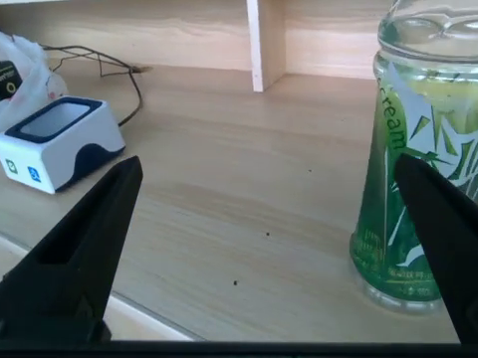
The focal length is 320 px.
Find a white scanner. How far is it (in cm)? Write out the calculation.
Pixel: (54, 148)
Endpoints: (8, 175), (111, 114)
Size in the image = √((111 − 8)² + (175 − 114)²) = 120 px
Physical size ≈ 14.1 cm
Depth = focal length × physical size / size in the image = 320 × 14.1 / 120 = 37.6 cm
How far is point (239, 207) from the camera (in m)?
0.33
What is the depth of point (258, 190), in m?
0.34
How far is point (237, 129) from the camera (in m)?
0.46
